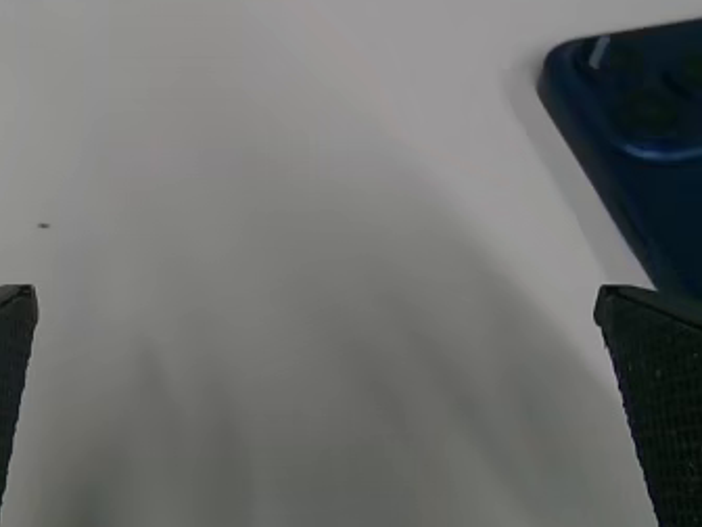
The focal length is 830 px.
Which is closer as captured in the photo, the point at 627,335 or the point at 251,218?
the point at 627,335

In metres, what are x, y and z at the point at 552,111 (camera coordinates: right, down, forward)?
(0.046, -0.035, 0.196)

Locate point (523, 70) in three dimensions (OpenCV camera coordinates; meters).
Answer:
(0.042, -0.048, 0.208)

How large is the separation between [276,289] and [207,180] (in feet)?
0.103

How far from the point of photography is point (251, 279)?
164 mm

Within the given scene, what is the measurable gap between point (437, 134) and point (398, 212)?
1.01 inches

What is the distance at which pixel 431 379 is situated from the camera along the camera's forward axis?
155 mm

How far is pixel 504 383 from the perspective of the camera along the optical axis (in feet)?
0.512

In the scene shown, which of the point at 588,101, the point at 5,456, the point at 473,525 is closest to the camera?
the point at 5,456

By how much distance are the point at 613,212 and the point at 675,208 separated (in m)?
0.012

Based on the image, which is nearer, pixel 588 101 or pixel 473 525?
pixel 473 525

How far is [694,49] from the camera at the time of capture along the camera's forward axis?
20.2 cm

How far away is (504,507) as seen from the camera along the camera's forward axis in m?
0.138

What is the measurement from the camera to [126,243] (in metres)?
0.166

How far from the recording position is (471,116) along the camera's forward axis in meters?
0.198

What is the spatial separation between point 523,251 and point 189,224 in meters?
0.070

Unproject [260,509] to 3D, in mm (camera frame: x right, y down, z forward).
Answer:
(-15, 41, 138)

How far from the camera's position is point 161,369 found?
151mm

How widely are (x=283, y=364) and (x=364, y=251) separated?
0.032 m

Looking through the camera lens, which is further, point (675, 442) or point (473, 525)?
point (473, 525)

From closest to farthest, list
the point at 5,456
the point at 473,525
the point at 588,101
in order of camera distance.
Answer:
1. the point at 5,456
2. the point at 473,525
3. the point at 588,101

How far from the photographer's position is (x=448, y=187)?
18.5cm

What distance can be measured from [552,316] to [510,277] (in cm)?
1.1
